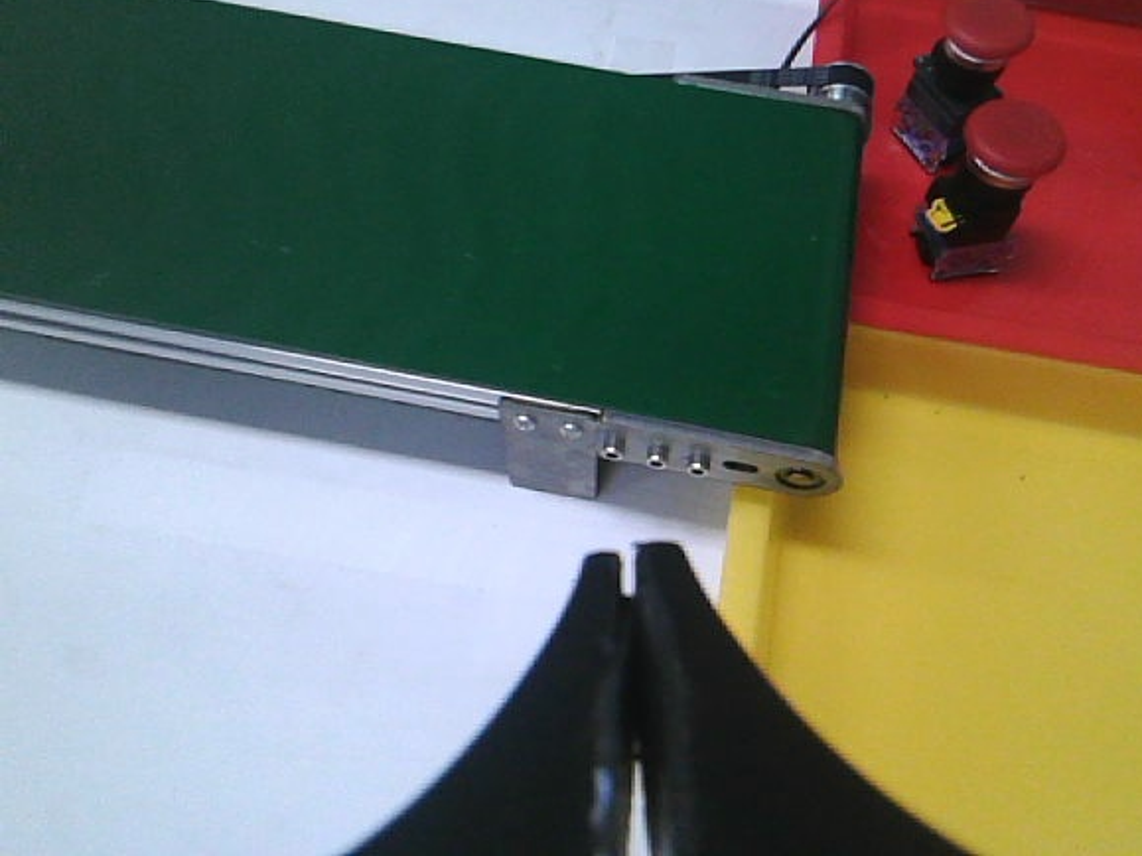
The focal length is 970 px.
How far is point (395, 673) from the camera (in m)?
0.341
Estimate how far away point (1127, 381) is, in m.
0.380
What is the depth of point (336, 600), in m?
0.352
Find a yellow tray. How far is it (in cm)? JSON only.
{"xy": [1014, 620], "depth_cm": 35.7}
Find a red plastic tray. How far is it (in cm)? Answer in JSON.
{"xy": [1137, 269], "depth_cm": 44.0}
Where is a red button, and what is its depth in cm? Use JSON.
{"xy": [989, 22], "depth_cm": 40.6}
